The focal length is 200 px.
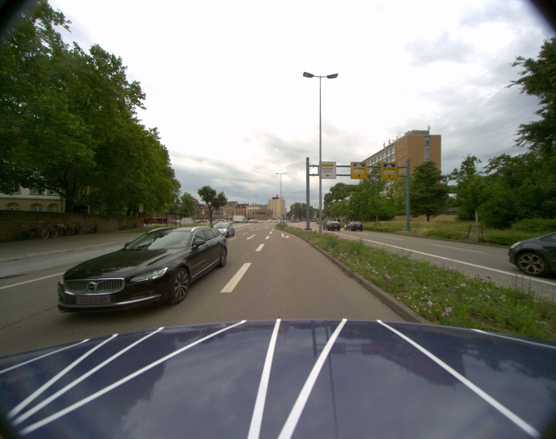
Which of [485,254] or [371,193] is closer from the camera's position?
[485,254]

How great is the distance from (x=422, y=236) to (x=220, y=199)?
165 ft

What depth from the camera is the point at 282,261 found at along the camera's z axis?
310 inches

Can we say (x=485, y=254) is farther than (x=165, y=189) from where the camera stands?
No

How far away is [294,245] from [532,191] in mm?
24527

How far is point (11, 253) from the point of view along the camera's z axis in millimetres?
9883

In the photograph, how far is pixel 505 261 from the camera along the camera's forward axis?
7.74 m

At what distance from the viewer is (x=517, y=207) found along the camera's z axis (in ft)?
60.5

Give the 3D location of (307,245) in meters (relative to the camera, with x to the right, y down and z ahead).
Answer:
(1.79, 1.51, 12.33)

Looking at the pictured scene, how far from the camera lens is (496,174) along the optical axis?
25.7m

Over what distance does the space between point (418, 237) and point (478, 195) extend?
5938 millimetres

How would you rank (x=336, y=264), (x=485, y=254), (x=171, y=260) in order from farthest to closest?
1. (x=485, y=254)
2. (x=336, y=264)
3. (x=171, y=260)

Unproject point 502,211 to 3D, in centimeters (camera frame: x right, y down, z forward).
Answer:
(2220, -98, 1939)

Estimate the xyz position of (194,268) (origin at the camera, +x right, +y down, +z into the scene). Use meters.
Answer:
(-1.95, 1.09, 4.50)

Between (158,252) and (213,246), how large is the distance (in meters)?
1.48

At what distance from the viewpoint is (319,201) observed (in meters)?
14.6

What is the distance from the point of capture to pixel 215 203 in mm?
56609

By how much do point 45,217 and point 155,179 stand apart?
50.5ft

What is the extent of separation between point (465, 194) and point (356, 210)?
3897 cm

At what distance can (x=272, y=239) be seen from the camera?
16.7 m

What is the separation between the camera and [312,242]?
1180cm

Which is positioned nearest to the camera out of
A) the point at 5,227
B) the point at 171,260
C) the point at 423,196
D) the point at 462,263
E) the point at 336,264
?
the point at 171,260

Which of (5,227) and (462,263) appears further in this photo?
(5,227)
